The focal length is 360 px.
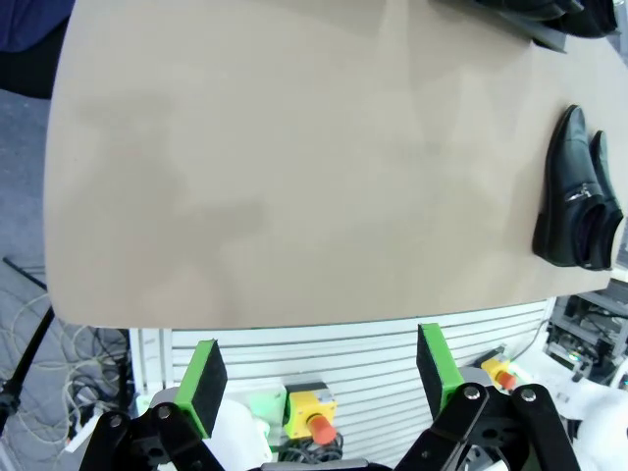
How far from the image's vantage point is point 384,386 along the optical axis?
664 mm

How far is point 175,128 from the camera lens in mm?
269

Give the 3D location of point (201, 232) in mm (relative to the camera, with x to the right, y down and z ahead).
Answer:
(-102, -9, 304)

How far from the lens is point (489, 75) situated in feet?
1.25

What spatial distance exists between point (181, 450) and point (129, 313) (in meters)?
0.26

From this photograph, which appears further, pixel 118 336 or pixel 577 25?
pixel 118 336

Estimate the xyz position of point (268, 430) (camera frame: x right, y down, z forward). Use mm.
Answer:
(-82, 321, 544)

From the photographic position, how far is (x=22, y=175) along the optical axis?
0.89 m

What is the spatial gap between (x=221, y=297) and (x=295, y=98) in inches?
7.80

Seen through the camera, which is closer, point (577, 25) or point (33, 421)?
point (577, 25)

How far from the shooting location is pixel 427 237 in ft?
1.34

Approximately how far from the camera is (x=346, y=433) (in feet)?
2.19

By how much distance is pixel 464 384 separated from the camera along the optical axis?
0.325ft

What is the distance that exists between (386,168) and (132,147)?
246mm

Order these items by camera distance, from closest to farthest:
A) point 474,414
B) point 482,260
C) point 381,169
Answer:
point 474,414 → point 381,169 → point 482,260

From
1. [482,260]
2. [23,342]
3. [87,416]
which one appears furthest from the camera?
[87,416]

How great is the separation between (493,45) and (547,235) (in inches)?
11.87

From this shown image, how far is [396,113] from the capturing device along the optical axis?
0.35 m

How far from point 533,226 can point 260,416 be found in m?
0.55

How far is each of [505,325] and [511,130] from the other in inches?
21.63

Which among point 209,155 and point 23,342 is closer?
point 209,155

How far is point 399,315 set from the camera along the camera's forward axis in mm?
427

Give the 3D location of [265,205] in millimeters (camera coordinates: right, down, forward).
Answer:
(-47, -33, 320)
